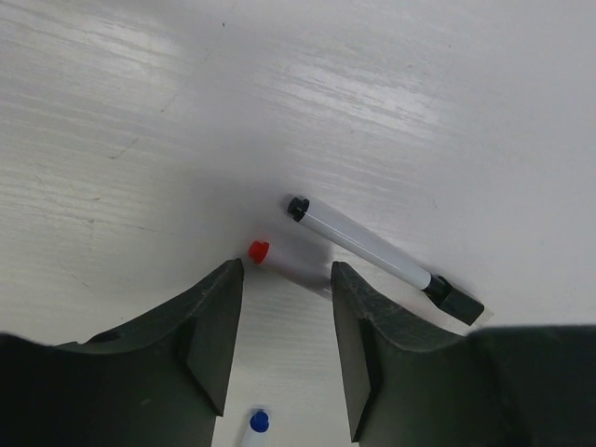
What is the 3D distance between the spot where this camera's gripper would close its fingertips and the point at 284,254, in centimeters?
0.6

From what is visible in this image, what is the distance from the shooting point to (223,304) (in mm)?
120

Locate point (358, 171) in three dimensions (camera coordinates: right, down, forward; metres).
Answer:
(0.023, -0.022, 0.143)

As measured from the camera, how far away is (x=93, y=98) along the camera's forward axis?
11.7 centimetres

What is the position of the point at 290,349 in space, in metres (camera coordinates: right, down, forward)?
(-0.005, 0.057, 0.170)

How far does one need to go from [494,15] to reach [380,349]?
0.13m

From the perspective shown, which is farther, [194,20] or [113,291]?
[113,291]

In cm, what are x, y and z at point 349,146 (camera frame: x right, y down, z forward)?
(1.9, -3.1, 13.9)

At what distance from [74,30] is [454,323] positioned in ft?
0.64

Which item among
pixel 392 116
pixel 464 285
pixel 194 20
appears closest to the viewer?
pixel 194 20

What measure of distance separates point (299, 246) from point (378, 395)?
87 millimetres

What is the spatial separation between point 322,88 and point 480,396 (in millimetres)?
114

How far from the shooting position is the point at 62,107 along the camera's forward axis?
0.12 metres

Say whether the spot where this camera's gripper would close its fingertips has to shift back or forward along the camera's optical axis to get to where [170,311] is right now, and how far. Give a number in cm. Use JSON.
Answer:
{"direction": "back", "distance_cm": 5.7}

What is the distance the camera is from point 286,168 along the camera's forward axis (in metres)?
0.14

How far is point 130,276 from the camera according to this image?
0.14 meters

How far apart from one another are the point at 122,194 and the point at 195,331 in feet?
0.23

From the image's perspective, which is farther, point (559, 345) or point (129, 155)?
point (129, 155)

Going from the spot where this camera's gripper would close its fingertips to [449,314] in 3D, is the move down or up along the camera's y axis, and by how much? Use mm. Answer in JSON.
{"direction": "down", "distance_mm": 23}

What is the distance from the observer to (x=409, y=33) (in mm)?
127

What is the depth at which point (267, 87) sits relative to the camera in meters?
0.12

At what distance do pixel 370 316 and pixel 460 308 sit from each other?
9.7 centimetres

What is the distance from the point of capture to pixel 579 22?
0.14 metres

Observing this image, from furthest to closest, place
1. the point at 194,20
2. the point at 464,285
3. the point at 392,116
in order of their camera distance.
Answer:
the point at 464,285, the point at 392,116, the point at 194,20

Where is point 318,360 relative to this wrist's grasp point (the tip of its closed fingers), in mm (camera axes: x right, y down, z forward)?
(14, 48, 27)

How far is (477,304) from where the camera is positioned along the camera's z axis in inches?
6.51

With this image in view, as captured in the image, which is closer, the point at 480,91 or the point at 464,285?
the point at 480,91
